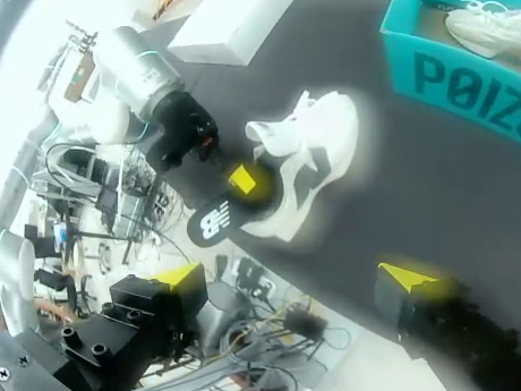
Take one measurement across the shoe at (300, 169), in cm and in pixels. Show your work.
Real size ≈ 24.3 cm
Edge pixels: (297, 232), (304, 91)
Size in pixels = √((304 − 297)² + (232 − 91)²) = 141 px
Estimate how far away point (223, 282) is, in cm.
122.9
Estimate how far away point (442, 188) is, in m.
0.334
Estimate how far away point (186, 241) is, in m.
1.610
